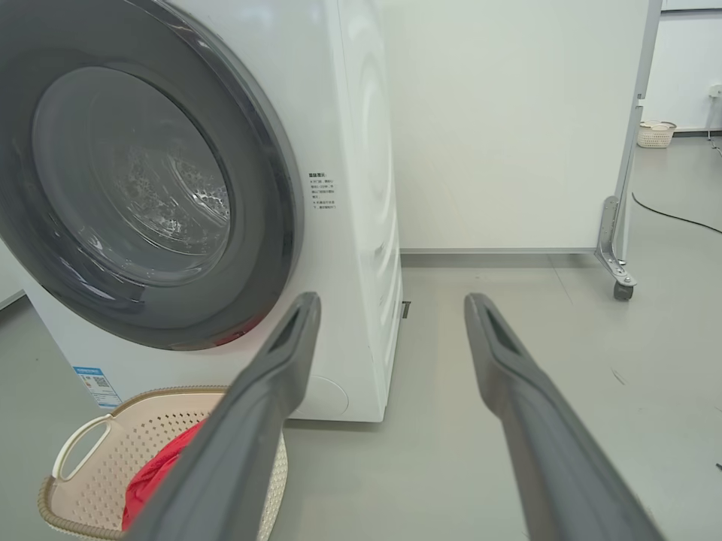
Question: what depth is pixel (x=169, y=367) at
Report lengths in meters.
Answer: Approximately 0.667m.

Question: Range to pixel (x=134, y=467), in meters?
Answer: The camera is 0.593m from pixel (x=134, y=467).

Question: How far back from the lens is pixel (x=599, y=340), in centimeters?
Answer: 81.2cm from the camera.

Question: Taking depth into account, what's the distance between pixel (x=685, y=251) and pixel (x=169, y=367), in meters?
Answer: Looks like 1.507m.

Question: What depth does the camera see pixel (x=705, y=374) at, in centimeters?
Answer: Close to 67.4cm.

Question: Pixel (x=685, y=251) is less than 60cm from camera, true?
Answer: No

